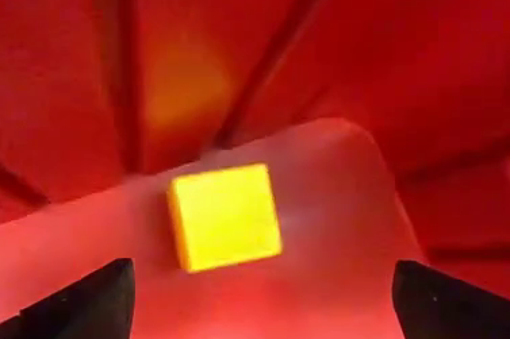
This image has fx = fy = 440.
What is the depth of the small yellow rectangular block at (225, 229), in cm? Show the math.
Physical span ≈ 2.9 cm
Opposite edges: (215, 171), (232, 264)
Span in the image = √((232 − 215)² + (264 − 171)²) = 95 px
Depth = focal length × physical span / span in the image = 440 × 2.9 / 95 = 13.4 cm
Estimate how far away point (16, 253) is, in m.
0.152
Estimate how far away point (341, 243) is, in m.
0.172
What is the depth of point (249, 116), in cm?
13.3
